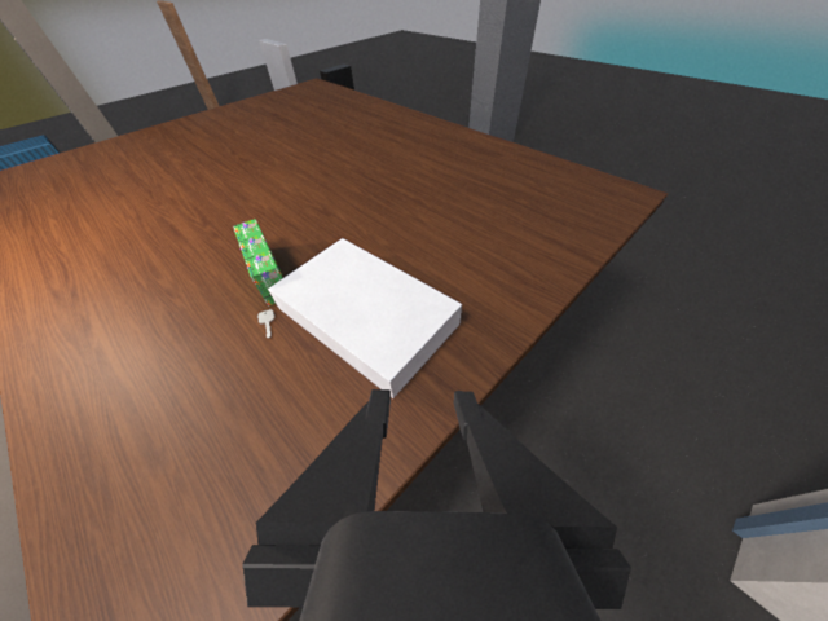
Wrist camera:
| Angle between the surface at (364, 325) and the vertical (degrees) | 90 |
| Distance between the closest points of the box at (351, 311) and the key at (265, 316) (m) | 0.011 |
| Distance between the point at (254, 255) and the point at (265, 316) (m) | 0.100 |
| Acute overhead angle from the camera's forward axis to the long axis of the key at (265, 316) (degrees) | 19 |
